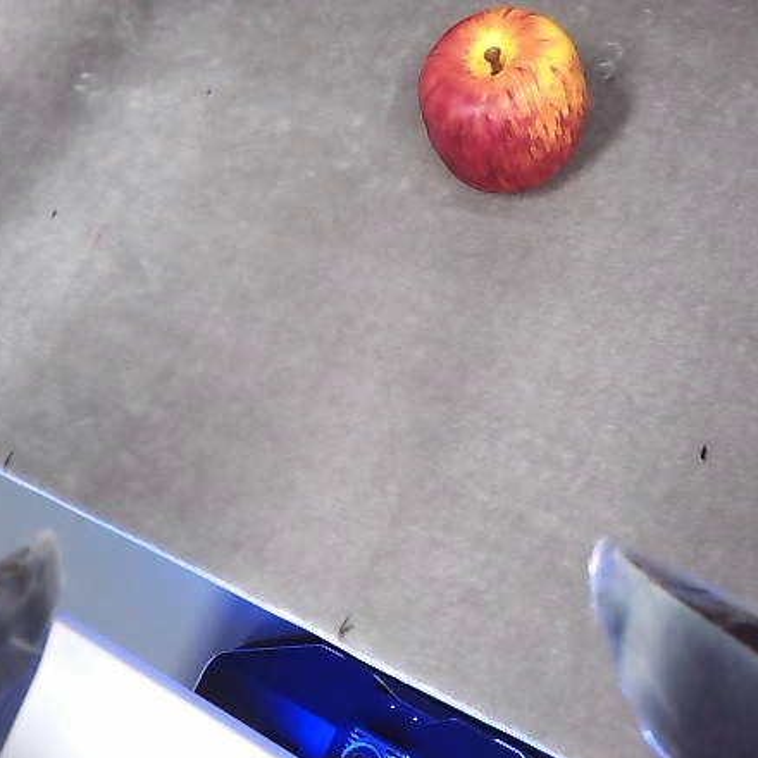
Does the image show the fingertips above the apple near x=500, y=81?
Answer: no
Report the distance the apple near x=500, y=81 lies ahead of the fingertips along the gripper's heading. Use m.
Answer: 0.236
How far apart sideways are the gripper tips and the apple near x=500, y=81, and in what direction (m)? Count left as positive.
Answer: -0.070
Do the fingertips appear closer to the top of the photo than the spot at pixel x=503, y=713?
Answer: yes
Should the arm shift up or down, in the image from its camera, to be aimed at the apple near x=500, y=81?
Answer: up
